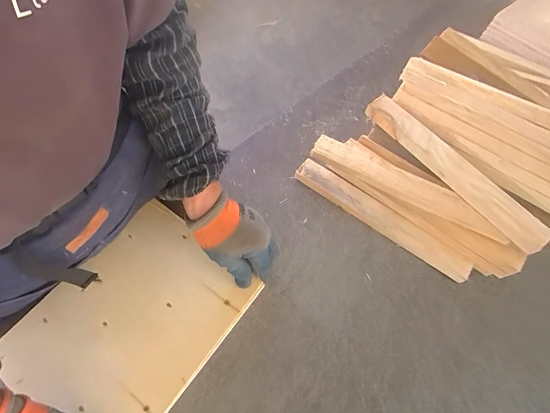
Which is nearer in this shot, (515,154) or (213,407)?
(213,407)

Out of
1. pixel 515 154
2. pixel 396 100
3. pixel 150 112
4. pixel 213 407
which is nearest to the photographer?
pixel 150 112

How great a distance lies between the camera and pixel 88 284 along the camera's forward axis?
0.373 m

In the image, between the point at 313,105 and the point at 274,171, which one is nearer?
the point at 274,171

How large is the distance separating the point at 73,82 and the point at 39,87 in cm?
3.1

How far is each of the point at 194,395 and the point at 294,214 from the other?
0.301 metres

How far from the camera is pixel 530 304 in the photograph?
1.714ft

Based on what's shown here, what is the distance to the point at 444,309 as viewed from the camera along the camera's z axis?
500mm

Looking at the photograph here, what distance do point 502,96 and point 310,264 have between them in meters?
0.381

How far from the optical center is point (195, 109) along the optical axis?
0.373 meters

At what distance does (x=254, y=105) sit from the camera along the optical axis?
1639 mm

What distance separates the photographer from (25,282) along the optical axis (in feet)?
1.135

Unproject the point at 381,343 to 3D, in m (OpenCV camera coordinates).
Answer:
(0.148, 0.193, 0.471)

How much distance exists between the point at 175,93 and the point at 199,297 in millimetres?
274

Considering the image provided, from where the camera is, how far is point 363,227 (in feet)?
1.783

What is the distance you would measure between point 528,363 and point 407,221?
245 millimetres

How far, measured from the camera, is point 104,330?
416 millimetres

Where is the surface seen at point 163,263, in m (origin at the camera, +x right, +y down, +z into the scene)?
(-0.168, 0.085, 0.467)

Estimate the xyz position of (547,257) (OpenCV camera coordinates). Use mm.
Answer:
(443, 84, 575)

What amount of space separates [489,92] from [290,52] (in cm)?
167.5

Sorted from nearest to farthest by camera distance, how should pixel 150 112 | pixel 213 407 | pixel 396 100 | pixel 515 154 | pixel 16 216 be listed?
pixel 16 216 → pixel 150 112 → pixel 213 407 → pixel 515 154 → pixel 396 100

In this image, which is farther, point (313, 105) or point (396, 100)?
point (313, 105)

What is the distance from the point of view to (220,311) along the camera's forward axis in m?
0.442
